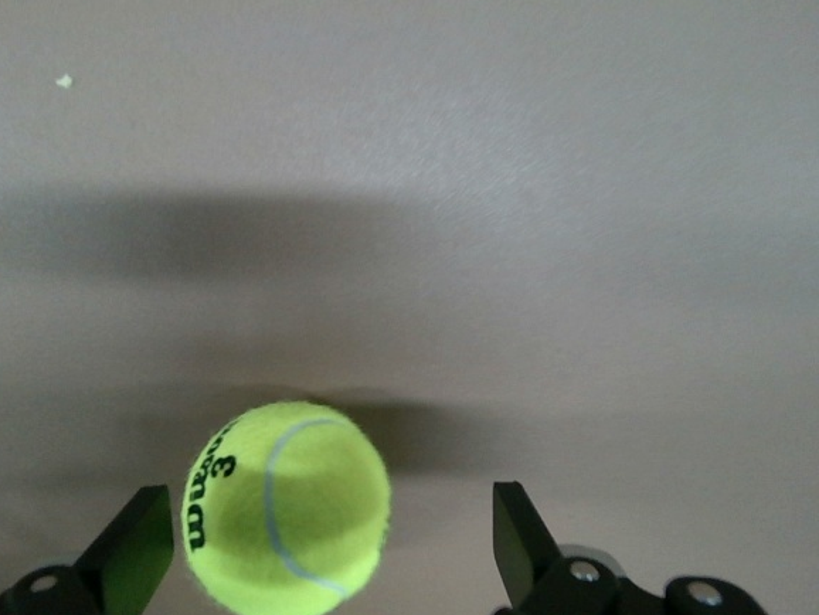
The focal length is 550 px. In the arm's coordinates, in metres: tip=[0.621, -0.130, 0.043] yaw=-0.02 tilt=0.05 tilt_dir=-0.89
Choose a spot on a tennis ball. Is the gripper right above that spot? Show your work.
Tennis ball: pixel (285, 515)
Spot straight below the gripper: (332, 496)
Offset right in the image ≈ -0.013 m
Offset up in the image ≈ 0.003 m
Image right, in the arm's axes = (cos(yaw), sin(yaw)) = (cos(-0.02), sin(-0.02)) = (1.000, -0.020)
Image up, in the arm's axes = (-sin(yaw), cos(yaw)) = (0.020, 1.000)
Move = offset right × image right + offset up × image up = -0.013 × (1.000, -0.020) + 0.003 × (0.020, 1.000) = (-0.013, 0.003) m
Target = tip + move = (0.621, -0.130) + (-0.013, 0.003) = (0.608, -0.127) m
Length of the move = √((-0.013)² + 0.003²) = 0.013 m
Lined up (within 0.02 m)? 0.013 < 0.02, so yes
